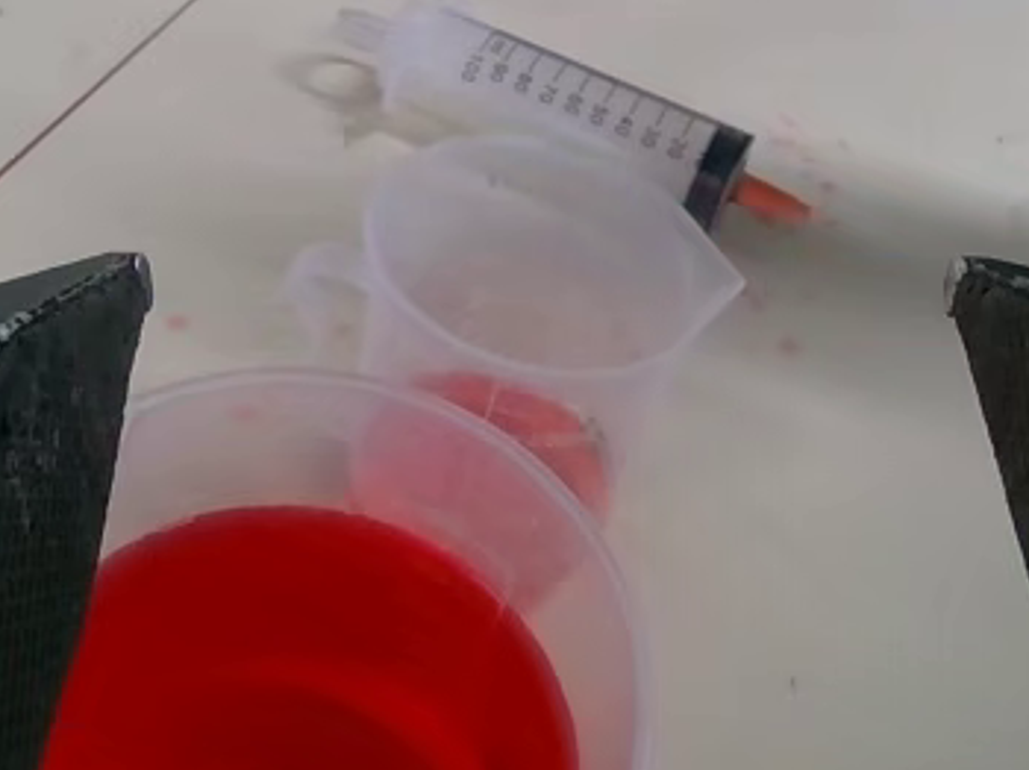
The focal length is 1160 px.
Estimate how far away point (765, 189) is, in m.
0.381
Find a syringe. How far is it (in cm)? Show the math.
Position in the image: (448, 66)
Edge pixels: (340, 30), (798, 199)
Size in the image = √((798 − 340)² + (199 − 30)²) = 488 px
True size ≈ 17.9 cm
Distance = focal length × true size ÷ size in the image = 1160 × 17.9 ÷ 488 = 42.5 cm
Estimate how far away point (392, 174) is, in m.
0.378
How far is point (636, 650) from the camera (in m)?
0.163
